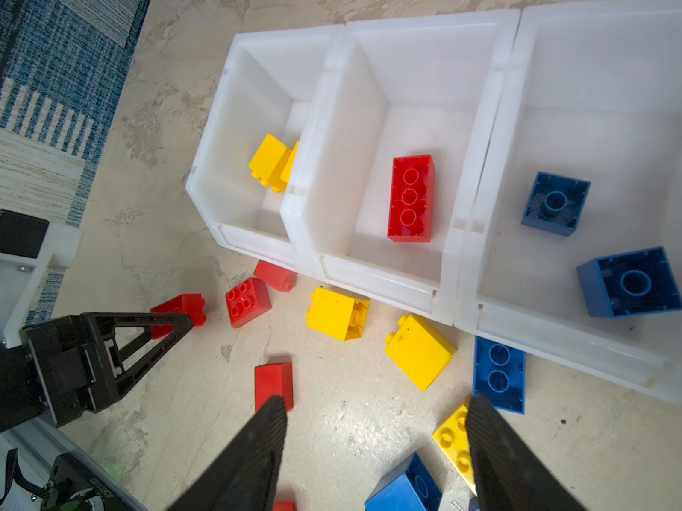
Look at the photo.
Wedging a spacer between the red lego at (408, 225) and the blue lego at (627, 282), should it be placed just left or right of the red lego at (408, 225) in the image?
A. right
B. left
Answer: A
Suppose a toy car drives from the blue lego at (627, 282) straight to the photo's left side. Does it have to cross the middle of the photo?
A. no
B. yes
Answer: B
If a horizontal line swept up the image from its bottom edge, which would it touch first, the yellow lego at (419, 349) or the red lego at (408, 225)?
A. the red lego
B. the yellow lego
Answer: B
